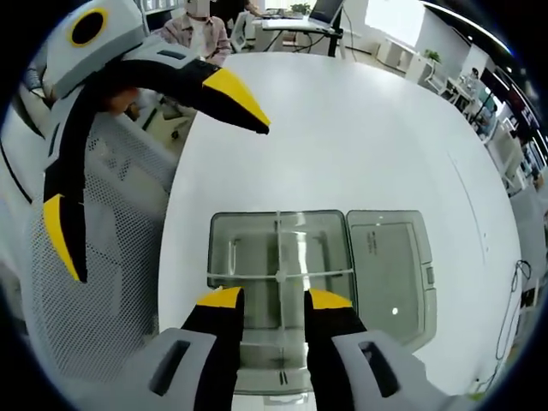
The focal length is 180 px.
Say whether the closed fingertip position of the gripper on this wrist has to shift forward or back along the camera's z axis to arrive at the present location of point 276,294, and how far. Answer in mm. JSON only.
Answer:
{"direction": "forward", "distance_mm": 39}

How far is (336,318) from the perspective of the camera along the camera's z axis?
7.1cm

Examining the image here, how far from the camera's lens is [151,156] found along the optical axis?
197mm

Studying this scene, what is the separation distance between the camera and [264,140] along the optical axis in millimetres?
250

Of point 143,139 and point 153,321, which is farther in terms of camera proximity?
point 143,139

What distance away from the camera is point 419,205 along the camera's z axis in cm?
21.0

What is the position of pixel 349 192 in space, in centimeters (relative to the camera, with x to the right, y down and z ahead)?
(9.5, -2.2, 21.5)

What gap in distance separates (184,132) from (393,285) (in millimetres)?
1575

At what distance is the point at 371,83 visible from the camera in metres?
0.377

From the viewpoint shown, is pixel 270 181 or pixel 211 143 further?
pixel 211 143

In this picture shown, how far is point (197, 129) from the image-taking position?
265mm

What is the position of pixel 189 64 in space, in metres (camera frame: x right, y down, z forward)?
(-0.052, -0.089, 0.075)

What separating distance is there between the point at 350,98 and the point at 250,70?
0.266 metres

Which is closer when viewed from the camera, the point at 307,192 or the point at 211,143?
the point at 307,192

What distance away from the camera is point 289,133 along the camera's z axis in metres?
0.258

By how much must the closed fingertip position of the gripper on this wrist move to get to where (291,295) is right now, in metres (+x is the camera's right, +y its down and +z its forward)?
(0.013, 0.023, 0.038)

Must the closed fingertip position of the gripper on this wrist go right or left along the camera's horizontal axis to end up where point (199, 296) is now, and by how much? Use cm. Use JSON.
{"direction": "left", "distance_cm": 8.2}

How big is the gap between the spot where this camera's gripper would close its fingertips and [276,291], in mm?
45

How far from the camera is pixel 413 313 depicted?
12.6 cm

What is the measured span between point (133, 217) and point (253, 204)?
0.517ft

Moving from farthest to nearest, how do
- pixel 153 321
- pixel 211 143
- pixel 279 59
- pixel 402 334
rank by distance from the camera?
pixel 279 59 → pixel 211 143 → pixel 153 321 → pixel 402 334

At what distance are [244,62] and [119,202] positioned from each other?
1.669 ft

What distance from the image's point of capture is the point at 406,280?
14.3 centimetres

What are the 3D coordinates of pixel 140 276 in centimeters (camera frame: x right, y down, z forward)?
(-16.6, 8.4, 16.8)

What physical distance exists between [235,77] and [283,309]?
193mm

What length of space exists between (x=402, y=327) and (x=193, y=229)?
25.6 cm

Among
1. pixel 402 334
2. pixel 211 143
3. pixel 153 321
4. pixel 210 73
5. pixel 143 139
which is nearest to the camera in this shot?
pixel 210 73
